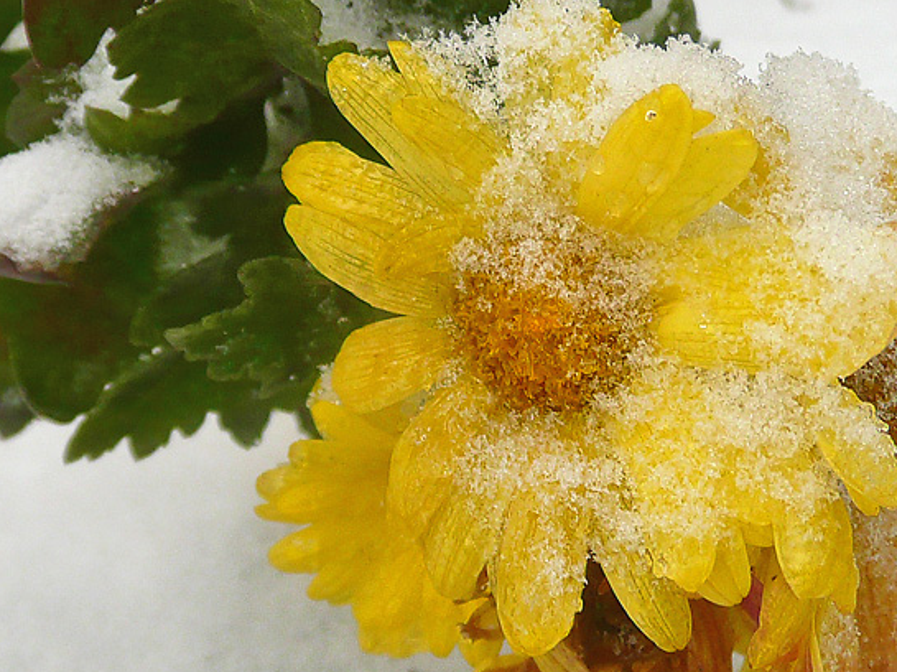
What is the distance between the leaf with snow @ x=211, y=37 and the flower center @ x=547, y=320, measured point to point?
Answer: ~0.06 meters
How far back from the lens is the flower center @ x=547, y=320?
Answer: ~0.14 meters
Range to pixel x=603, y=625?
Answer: ~0.15 meters
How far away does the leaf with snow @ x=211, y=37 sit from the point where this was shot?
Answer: ~0.17 meters
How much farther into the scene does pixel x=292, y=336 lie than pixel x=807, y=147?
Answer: ~0.03 meters
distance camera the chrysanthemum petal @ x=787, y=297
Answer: ~0.13 meters
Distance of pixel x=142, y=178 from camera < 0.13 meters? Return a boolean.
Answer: false
